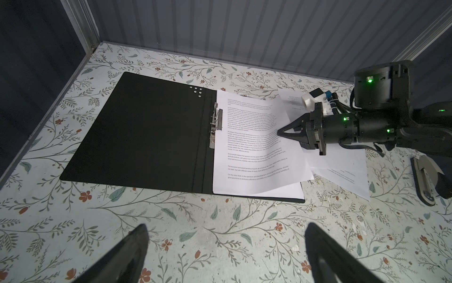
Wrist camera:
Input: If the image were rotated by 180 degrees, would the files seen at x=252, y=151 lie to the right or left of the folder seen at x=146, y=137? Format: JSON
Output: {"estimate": "left"}
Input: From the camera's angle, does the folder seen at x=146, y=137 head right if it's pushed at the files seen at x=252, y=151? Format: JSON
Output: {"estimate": "yes"}
